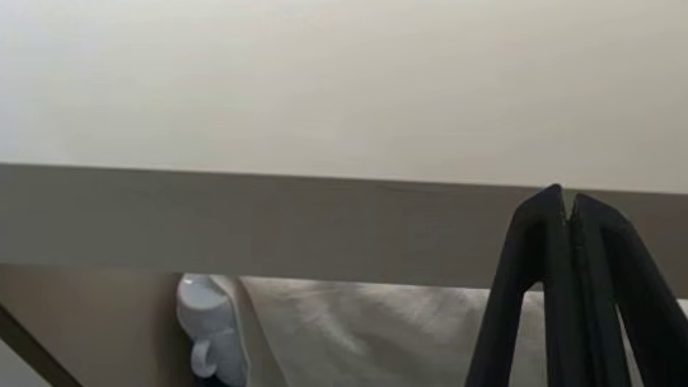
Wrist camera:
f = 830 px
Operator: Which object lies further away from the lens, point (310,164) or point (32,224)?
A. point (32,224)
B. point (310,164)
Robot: A
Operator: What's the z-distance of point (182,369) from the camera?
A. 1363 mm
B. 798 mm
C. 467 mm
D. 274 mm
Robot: B
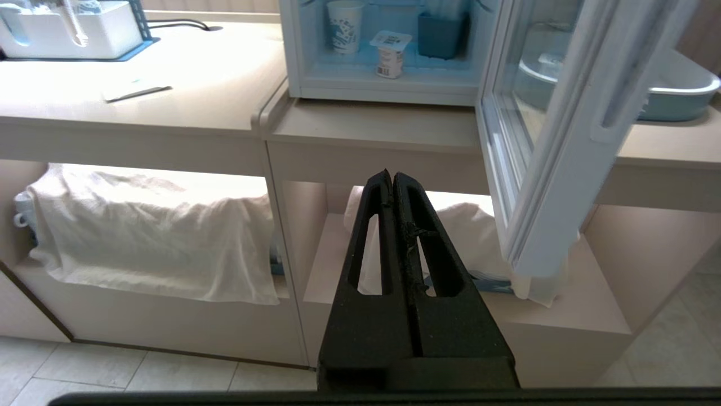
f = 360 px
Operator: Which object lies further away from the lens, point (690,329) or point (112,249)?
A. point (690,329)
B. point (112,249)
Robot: A
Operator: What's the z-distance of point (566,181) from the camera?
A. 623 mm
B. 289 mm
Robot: B
